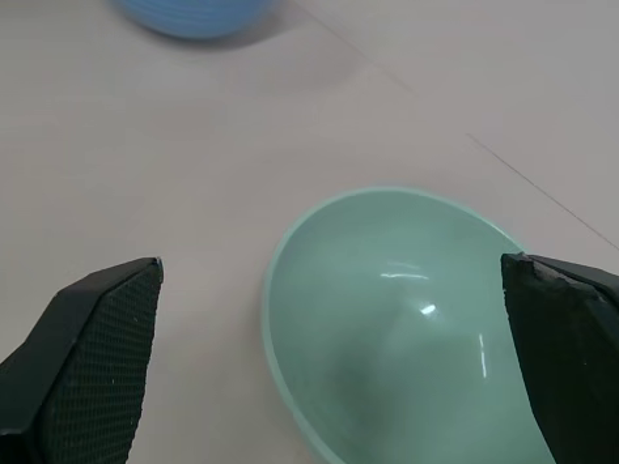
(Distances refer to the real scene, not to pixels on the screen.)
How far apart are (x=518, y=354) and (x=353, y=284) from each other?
0.475ft

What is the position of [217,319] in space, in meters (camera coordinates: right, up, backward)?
(-0.040, -0.038, -0.223)

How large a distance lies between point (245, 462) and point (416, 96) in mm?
273

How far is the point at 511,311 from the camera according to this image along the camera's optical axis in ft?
0.321

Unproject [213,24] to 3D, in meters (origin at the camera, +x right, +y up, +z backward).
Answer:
(-0.055, 0.119, -0.289)

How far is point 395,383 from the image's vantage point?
0.741 ft

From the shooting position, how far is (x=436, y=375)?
0.231 metres

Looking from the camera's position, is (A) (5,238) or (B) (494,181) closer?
(A) (5,238)

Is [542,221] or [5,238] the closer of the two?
[5,238]

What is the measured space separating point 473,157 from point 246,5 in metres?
0.174

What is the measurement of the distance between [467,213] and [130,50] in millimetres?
218

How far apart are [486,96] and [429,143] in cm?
8.8

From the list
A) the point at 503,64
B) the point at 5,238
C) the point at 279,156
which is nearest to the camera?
the point at 5,238

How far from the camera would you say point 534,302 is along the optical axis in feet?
0.291

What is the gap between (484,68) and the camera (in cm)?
41.7

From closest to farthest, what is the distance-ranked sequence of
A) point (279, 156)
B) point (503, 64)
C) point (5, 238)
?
point (5, 238) → point (279, 156) → point (503, 64)

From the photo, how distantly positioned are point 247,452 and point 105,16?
10.81 inches

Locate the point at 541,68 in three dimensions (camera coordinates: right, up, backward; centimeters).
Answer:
(19.8, 14.0, -44.4)

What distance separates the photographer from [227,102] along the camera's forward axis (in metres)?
0.305

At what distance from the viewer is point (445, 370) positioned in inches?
9.15

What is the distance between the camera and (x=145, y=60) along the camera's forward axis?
304 mm

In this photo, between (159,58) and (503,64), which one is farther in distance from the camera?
(503,64)

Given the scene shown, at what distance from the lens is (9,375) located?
0.061 m
